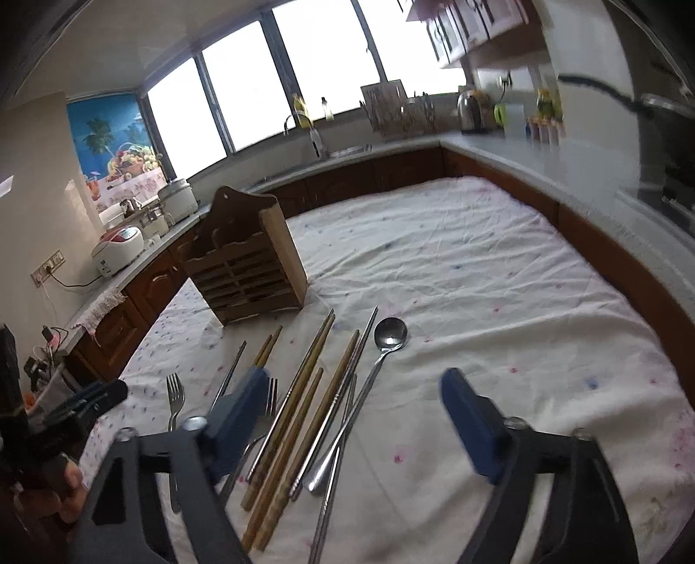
Can you tell how far the surface at (350, 284) is from the camera (mm)?
Answer: Approximately 369 millimeters
Say which is nearer to the lens: the surface at (286, 191) or the surface at (297, 149).
Answer: The surface at (286, 191)
how far between the surface at (394, 253) and the surface at (501, 98)
Report lengths in mm.
Answer: Approximately 1555 millimeters
depth from camera for the surface at (466, 234)
Report lengths in mm.
Answer: Approximately 388 millimeters
